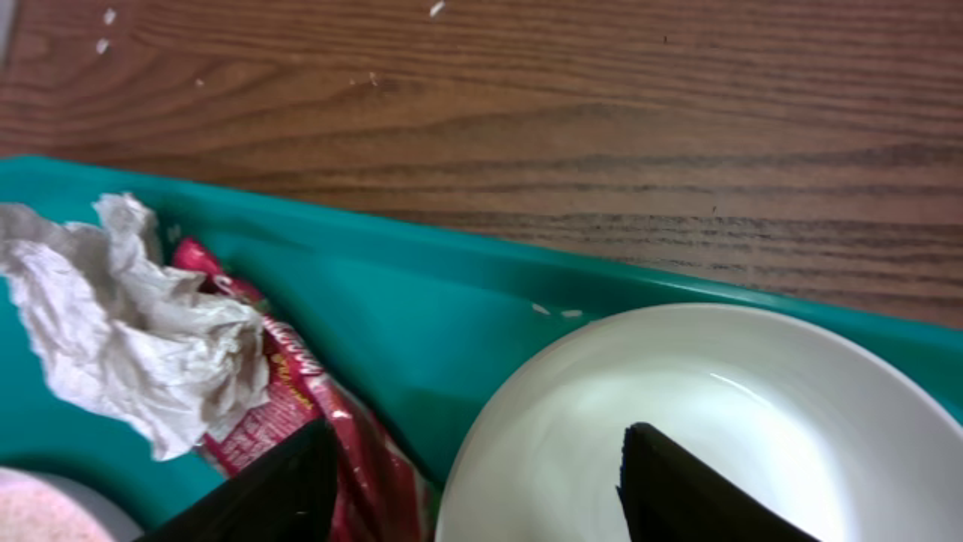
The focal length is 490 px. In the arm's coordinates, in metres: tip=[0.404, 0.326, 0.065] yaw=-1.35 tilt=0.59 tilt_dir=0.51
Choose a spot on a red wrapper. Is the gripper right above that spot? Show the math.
Red wrapper: at (385, 497)
Going straight down, the gripper lands at: (497, 423)
Error right in the picture ≈ -0.037 m
Error up in the picture ≈ -0.027 m
Picture right, in the arm's axes = (cos(yaw), sin(yaw)) = (cos(-1.35), sin(-1.35)) = (0.219, -0.976)
Picture up, in the arm's axes = (-sin(yaw), cos(yaw)) = (0.976, 0.219)
Move = error right * picture right + error up * picture up = -0.037 * (0.219, -0.976) + (-0.027) * (0.976, 0.219) = (-0.034, 0.030) m
Target = tip + move = (0.404, 0.326) + (-0.034, 0.030) = (0.370, 0.356) m
Distance to move = sqrt((-0.034)^2 + 0.030^2) = 0.045 m
Lined up (within 0.02 m)? 0.045 >= 0.02, so no
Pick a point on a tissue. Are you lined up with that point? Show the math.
Tissue: at (145, 345)
Going straight down, the gripper lands at: (497, 423)
Error right in the picture ≈ -0.106 m
Error up in the picture ≈ 0.018 m
Picture right, in the arm's axes = (cos(yaw), sin(yaw)) = (cos(-1.35), sin(-1.35)) = (0.219, -0.976)
Picture up, in the arm's axes = (-sin(yaw), cos(yaw)) = (0.976, 0.219)
Move = error right * picture right + error up * picture up = -0.106 * (0.219, -0.976) + 0.018 * (0.976, 0.219) = (-0.006, 0.107) m
Target = tip + move = (0.404, 0.326) + (-0.006, 0.107) = (0.398, 0.433) m
Distance to move = sqrt((-0.006)^2 + 0.107^2) = 0.107 m
Lined up (within 0.02 m)? 0.107 >= 0.02, so no
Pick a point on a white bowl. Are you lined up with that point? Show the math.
White bowl: at (75, 505)
Going straight down, the gripper lands at: (497, 423)
Error right in the picture ≈ -0.145 m
Error up in the picture ≈ -0.036 m
Picture right, in the arm's axes = (cos(yaw), sin(yaw)) = (cos(-1.35), sin(-1.35)) = (0.219, -0.976)
Picture up, in the arm's axes = (-sin(yaw), cos(yaw)) = (0.976, 0.219)
Move = error right * picture right + error up * picture up = -0.145 * (0.219, -0.976) + (-0.036) * (0.976, 0.219) = (-0.067, 0.134) m
Target = tip + move = (0.404, 0.326) + (-0.067, 0.134) = (0.337, 0.460) m
Distance to move = sqrt((-0.067)^2 + 0.134^2) = 0.150 m
Lined up (within 0.02 m)? 0.150 >= 0.02, so no
